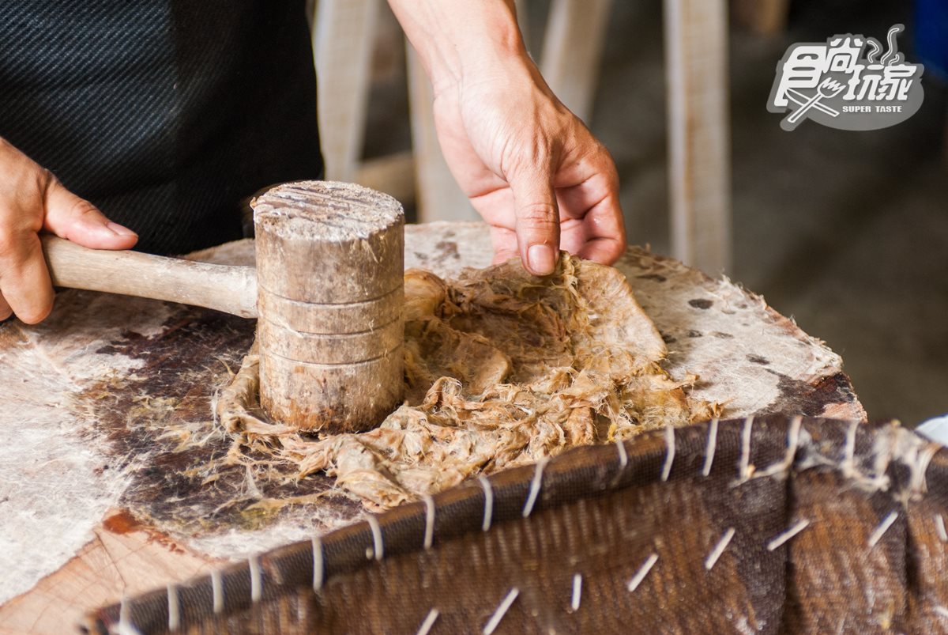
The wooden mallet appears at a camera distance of 83.4cm.
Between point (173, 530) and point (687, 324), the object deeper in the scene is point (687, 324).
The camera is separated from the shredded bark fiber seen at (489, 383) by 91.1cm.
